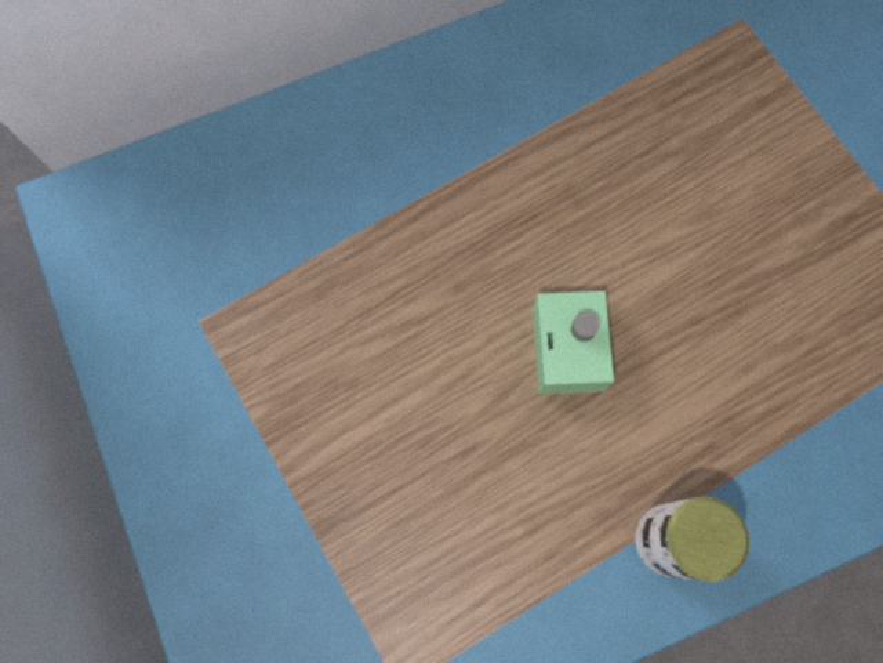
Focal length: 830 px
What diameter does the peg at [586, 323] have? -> 2.4 cm
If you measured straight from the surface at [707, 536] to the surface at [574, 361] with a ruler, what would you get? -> 19.6 cm
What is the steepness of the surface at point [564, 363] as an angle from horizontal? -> 0 deg
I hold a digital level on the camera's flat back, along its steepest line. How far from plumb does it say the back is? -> 75 deg
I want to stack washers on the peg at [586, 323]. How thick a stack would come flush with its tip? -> 2.0 cm
